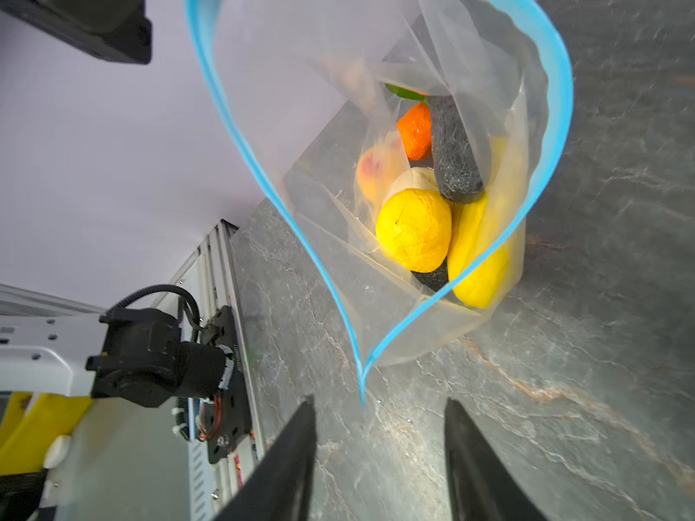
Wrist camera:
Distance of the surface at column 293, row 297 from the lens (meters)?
The surface at column 293, row 297 sits about 0.413 meters away.
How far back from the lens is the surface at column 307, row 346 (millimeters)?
The camera is 362 millimeters from the surface at column 307, row 346.
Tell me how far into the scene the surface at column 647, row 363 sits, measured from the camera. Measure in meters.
It's 0.167 meters away.
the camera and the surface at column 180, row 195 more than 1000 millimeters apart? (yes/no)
no
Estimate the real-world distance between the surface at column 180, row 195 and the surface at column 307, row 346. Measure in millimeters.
Best guess: 419 millimeters.
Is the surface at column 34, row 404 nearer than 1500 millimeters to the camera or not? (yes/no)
yes
